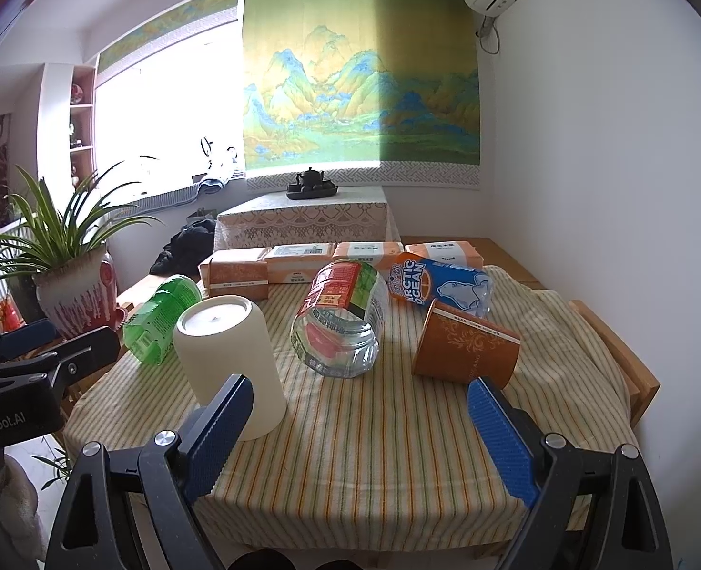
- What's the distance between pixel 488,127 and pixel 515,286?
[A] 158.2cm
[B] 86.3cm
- [A]
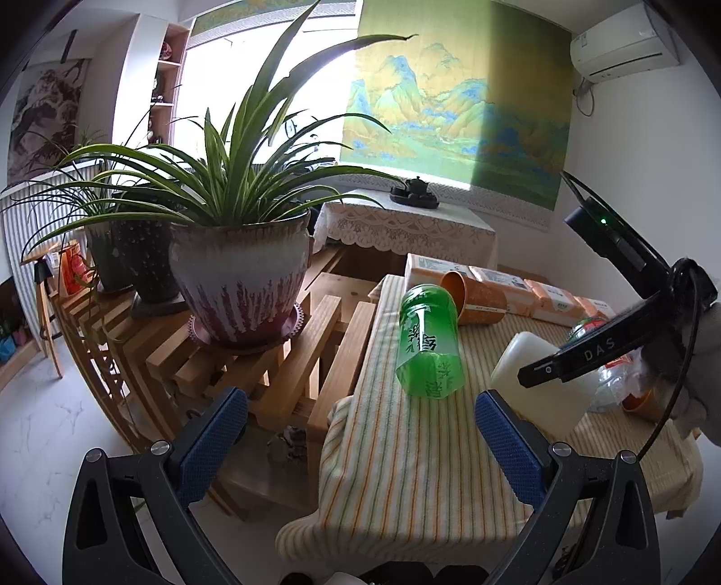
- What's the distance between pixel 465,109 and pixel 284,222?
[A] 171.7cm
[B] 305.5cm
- [A]
